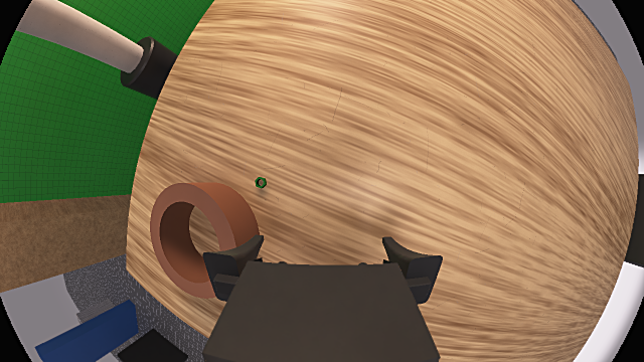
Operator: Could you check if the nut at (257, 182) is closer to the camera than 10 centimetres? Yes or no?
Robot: no
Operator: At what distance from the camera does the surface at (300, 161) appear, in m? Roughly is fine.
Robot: 0.19 metres
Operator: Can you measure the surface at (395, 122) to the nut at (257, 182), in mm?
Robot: 141 millimetres
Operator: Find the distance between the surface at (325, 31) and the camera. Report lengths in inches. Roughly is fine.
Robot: 7 inches
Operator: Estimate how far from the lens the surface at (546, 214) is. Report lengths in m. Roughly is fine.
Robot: 0.16 metres
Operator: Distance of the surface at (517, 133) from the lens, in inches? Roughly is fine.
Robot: 7 inches
